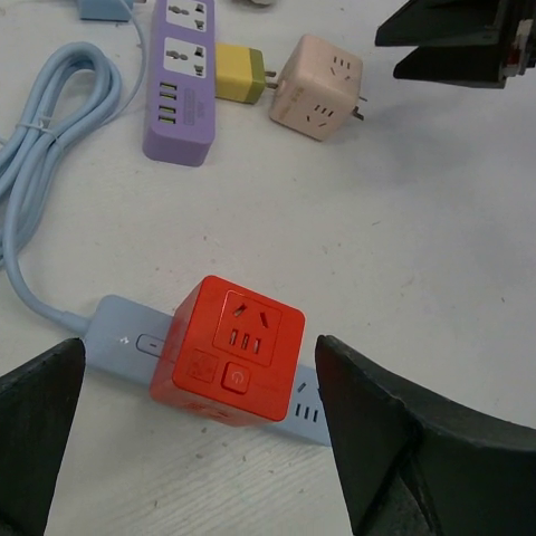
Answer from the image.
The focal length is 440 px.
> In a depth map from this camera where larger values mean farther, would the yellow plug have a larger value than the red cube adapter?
Yes
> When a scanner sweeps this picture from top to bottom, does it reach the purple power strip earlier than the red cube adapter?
Yes
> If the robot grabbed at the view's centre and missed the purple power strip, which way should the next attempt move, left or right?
Left
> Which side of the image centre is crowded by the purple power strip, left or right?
Left
